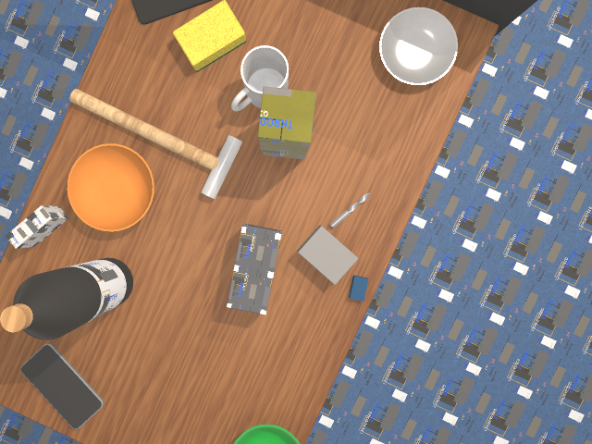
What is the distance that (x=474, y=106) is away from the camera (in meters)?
1.631

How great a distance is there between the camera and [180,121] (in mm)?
850

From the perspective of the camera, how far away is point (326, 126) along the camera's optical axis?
0.858m

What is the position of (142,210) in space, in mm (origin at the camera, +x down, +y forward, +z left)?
(-20, 827, 264)

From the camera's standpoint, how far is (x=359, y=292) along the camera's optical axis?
0.849m

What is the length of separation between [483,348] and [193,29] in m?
1.361

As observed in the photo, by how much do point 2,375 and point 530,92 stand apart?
166.3 centimetres

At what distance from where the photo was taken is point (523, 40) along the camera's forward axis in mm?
1634

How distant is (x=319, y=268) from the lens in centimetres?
81.7

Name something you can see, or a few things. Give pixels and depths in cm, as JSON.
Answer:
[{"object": "block", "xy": [358, 288], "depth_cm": 84.8}, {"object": "box", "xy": [327, 254], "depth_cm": 81.7}]

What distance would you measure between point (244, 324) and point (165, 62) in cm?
48.3

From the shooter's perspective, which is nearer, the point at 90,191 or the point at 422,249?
the point at 90,191

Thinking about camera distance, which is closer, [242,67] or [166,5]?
[242,67]

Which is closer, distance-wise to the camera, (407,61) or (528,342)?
(407,61)

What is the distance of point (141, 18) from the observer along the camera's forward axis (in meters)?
0.837

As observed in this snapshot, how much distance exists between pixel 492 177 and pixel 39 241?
53.79 inches

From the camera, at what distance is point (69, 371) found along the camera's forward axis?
2.757 ft

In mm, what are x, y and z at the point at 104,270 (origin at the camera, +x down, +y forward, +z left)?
(76, 749, 300)
